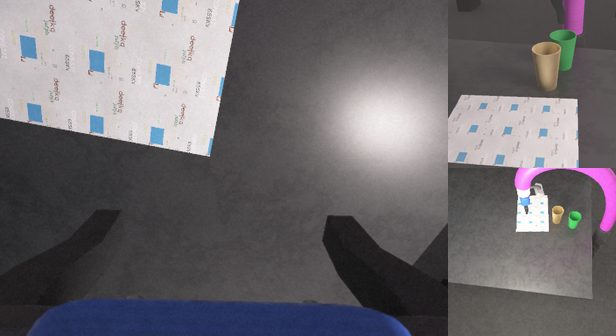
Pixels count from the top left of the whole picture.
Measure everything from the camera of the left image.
The distance from the camera to point (287,260) minus the distance to point (255,60) comes out to 12.7 cm.
The distance between the lens and point (166,29) is 30.3 cm.
Seen from the camera, point (321,122) lies at a depth of 34.7 cm.
From the viewpoint of this photo, point (225,96) is 33.4 cm away.
Point (112,112) lies at roughly 34.3 cm from the camera.
